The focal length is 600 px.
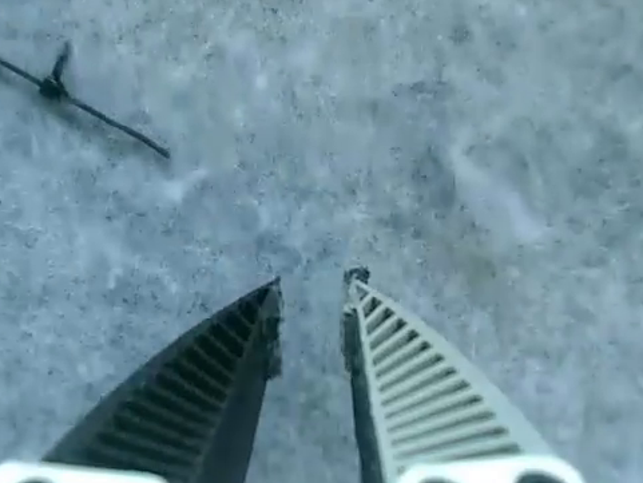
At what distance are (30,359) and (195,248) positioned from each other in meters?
0.05

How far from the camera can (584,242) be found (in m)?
0.13

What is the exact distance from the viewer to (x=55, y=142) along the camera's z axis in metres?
0.14

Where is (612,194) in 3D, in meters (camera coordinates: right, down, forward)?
(0.063, -0.010, 0.133)

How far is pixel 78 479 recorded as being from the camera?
0.248 ft

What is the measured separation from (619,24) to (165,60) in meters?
0.10

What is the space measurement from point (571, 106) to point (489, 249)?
0.04 meters

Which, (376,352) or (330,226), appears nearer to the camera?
(376,352)

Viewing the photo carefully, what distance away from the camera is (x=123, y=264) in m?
0.14

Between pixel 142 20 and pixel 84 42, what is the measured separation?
0.050ft

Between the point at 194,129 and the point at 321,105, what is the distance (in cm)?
3.1

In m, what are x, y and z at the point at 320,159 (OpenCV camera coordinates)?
(0.000, -0.019, 0.138)

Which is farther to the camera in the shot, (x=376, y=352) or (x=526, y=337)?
(x=526, y=337)

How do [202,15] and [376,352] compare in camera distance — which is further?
[202,15]

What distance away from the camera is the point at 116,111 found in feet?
0.47

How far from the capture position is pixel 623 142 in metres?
0.13

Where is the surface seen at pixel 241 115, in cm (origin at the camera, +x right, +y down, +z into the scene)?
(-1.9, -3.0, 14.0)

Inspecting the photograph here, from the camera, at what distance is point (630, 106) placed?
0.13 metres

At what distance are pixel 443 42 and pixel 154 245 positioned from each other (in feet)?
0.27

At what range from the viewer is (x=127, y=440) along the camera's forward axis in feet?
0.29

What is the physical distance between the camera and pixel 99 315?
140 mm
